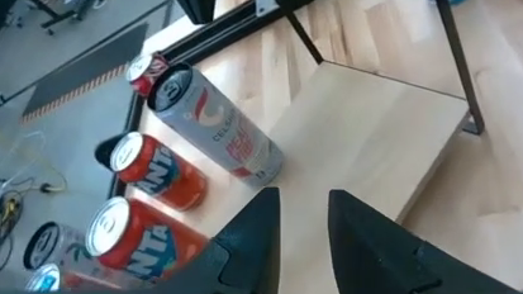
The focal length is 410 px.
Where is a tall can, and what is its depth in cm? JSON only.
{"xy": [189, 104], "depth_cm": 35.7}
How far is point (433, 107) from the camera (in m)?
0.391
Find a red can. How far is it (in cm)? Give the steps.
Location: (146, 164)
Opposite edges: (116, 147), (204, 195)
Apparent size = sqrt((204 - 116)^2 + (195 - 147)^2) = 100 px
True size: about 13.1 cm
Depth = focal length * true size / apparent size = 410 * 13.1 / 100 = 53.7 cm
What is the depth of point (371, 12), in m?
0.580
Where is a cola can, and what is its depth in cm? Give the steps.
Location: (150, 65)
Opposite edges: (133, 86), (158, 53)
Apparent size = sqrt((158 - 133)^2 + (86 - 53)^2) = 41 px
True size: about 6.2 cm
Depth = focal length * true size / apparent size = 410 * 6.2 / 41 = 62.0 cm
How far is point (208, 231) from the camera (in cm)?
46.7
